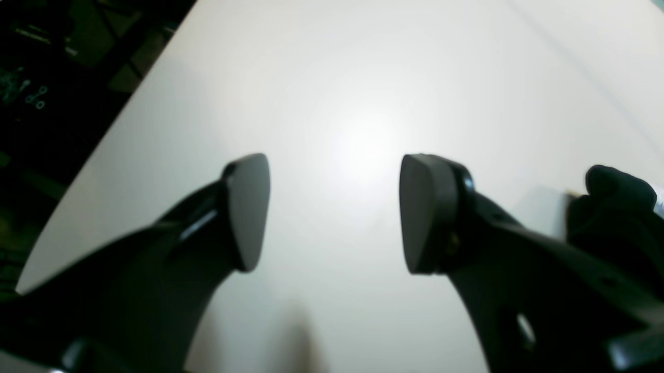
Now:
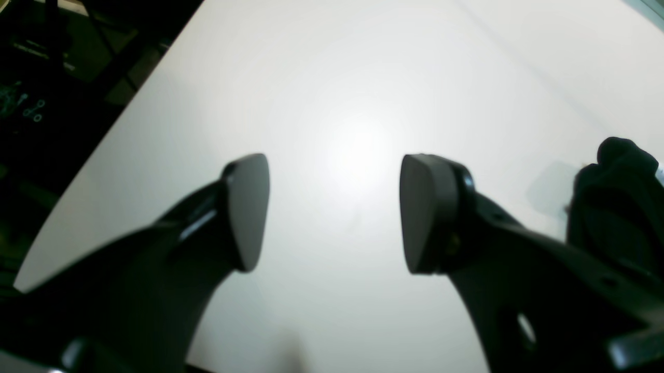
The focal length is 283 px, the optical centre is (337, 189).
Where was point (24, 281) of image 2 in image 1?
[30, 277]
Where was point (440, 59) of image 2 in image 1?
[455, 53]
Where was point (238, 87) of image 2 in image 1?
[246, 79]
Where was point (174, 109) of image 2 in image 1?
[180, 101]
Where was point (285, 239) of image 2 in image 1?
[293, 238]
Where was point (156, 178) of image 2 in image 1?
[162, 173]
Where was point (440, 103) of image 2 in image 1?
[455, 99]
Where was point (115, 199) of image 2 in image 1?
[121, 194]
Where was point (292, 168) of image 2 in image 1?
[301, 165]
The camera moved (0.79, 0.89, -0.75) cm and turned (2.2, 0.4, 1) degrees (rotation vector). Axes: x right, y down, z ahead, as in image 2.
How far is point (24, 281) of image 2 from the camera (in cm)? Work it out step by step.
In image 1: (30, 277)
Lens distortion: too large to triangulate
Estimated depth ≈ 23.1 cm
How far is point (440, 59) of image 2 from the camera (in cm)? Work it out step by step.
In image 1: (455, 53)
Lens distortion: small
Without the rotation = (455, 53) rotated by (-2.2, -0.4, -1) degrees = (448, 65)
Shift in x = 448 − 440 = 8 px, too small to triangulate
Estimated depth ≈ 33.9 cm
